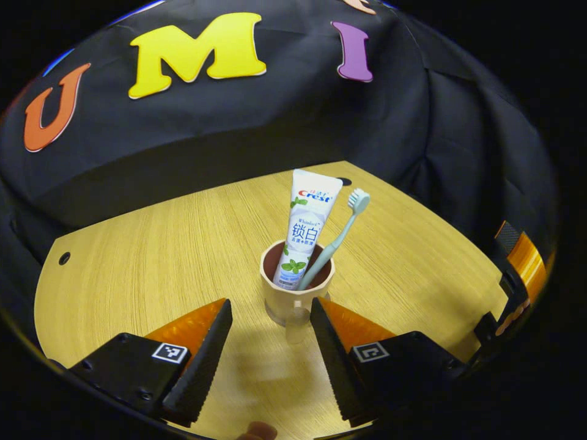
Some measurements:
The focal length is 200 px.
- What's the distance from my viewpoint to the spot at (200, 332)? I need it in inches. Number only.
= 3.3
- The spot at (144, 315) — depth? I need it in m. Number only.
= 0.203
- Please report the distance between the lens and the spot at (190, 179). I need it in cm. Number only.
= 42.3
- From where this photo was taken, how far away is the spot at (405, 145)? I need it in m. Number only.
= 0.528
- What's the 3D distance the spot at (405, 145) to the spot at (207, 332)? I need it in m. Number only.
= 0.706
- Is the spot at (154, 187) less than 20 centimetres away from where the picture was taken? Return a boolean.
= False
